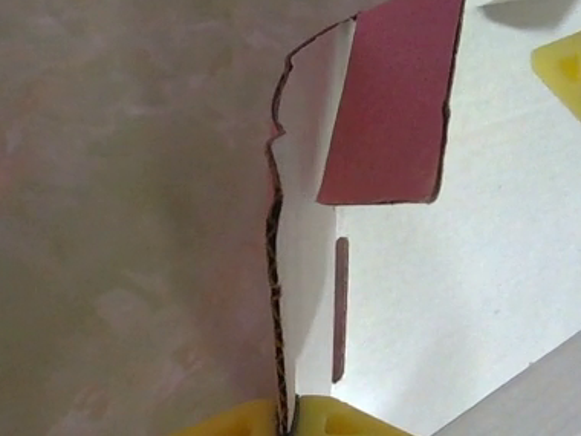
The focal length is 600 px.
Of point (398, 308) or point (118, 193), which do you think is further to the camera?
point (118, 193)

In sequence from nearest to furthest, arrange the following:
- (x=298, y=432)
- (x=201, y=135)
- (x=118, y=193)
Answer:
(x=298, y=432), (x=118, y=193), (x=201, y=135)

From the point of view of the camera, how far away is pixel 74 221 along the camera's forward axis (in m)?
0.200

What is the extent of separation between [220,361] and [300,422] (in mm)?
108

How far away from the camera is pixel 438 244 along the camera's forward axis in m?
0.152

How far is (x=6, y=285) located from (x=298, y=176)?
0.127 m

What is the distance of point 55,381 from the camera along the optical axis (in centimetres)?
16.7

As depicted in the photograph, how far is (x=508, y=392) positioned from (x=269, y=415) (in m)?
0.132

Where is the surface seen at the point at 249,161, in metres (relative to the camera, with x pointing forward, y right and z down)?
(0.240, -0.016, -0.023)

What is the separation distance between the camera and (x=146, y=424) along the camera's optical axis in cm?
16.7

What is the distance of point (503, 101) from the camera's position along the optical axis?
0.154 meters

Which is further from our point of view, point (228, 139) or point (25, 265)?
point (228, 139)

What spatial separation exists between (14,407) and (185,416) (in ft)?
0.151

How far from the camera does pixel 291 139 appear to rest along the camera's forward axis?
0.091 metres

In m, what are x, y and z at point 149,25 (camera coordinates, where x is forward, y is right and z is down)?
(0.273, -0.065, -0.089)

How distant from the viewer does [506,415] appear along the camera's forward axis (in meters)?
0.189

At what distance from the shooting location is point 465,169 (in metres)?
0.151

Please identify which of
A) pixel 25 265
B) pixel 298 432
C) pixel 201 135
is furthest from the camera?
pixel 201 135

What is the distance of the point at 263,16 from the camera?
30.3cm

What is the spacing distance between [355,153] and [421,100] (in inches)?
0.51

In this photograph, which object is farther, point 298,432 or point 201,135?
point 201,135

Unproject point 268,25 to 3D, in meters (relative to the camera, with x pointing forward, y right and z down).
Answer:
(0.300, -0.011, -0.097)
